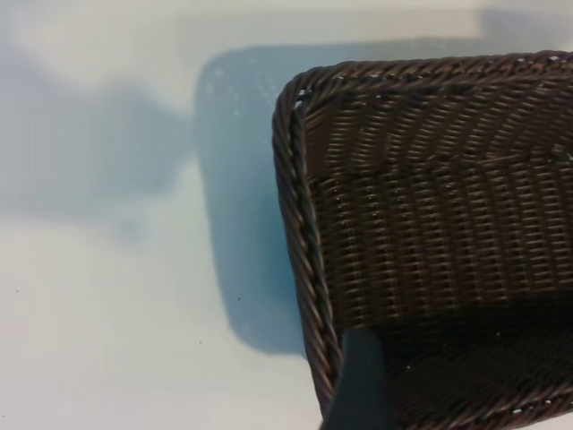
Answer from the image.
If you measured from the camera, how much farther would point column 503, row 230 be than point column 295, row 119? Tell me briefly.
10.8 cm.

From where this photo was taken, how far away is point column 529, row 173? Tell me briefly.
It's about 35.5 cm away.

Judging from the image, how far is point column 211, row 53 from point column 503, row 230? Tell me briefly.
Estimated: 24.3 cm.

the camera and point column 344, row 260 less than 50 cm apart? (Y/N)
Y.

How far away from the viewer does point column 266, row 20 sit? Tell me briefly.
Maybe 33.5 cm.

